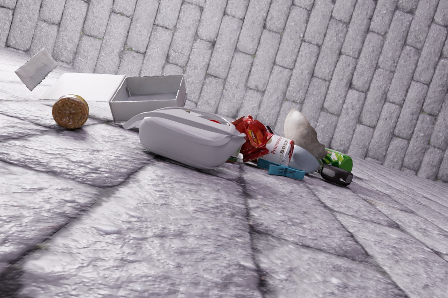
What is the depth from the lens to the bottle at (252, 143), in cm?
95.0
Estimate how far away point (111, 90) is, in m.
0.923
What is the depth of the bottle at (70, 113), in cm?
75.2
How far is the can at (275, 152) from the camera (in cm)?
103.3
